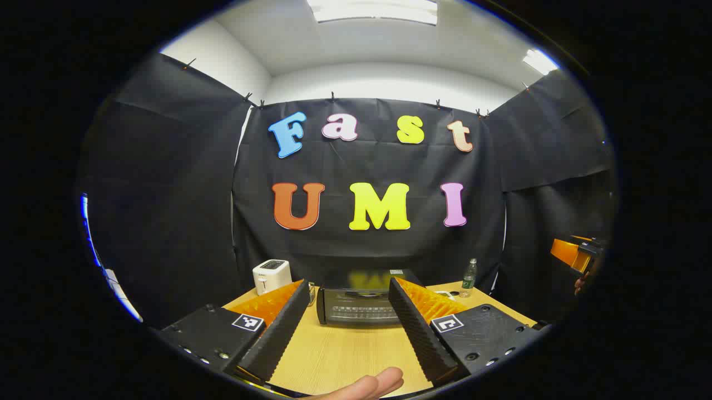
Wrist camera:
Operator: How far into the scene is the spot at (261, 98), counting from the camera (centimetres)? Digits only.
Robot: 104.8
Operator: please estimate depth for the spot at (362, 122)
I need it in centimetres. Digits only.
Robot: 101.3
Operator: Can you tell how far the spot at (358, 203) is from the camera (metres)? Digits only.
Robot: 0.946
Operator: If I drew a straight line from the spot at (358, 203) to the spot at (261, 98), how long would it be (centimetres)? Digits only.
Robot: 124.5
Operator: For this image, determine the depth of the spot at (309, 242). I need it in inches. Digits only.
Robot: 36.2
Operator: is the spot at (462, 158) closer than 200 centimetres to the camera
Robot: yes
